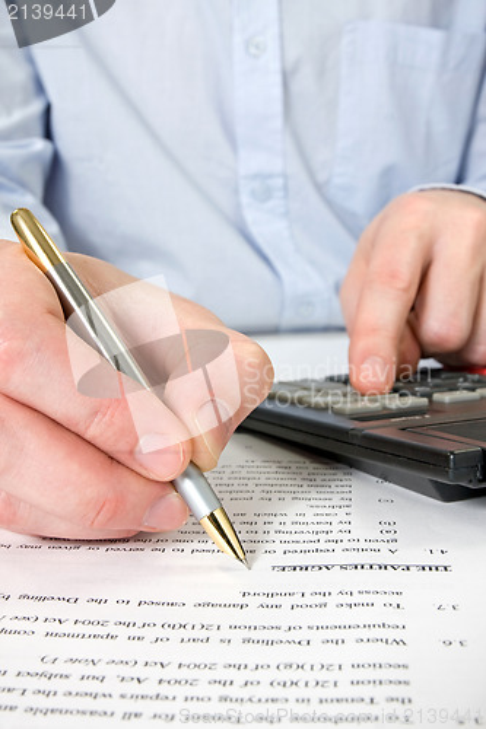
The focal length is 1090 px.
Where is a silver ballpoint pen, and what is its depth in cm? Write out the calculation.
Position in the image: (121, 363)
Edge pixels: (19, 209), (247, 564)
Apparent span = √((247 − 19)² + (564 − 209)²) = 422 px
True span ≈ 12.0 cm
Distance from the camera = focal length × true span / apparent span = 1090 × 12.0 / 422 = 31.0 cm
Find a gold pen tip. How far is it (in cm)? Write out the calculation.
Position in the image: (224, 534)
Edge pixels: (209, 513), (248, 567)
Apparent span = √((248 − 209)² + (567 − 513)²) = 67 px
True span ≈ 1.8 cm
Distance from the camera = focal length × true span / apparent span = 1090 × 1.8 / 67 = 29.3 cm
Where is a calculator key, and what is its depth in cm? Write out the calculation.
Position in the image: (327, 398)
Edge pixels: (301, 400), (359, 397)
Apparent span = √((359 − 301)² + (400 − 397)²) = 58 px
True span ≈ 2.1 cm
Distance from the camera = focal length × true span / apparent span = 1090 × 2.1 / 58 = 39.5 cm
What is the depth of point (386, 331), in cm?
44.5
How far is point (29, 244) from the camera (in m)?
0.323
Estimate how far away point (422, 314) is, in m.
0.487
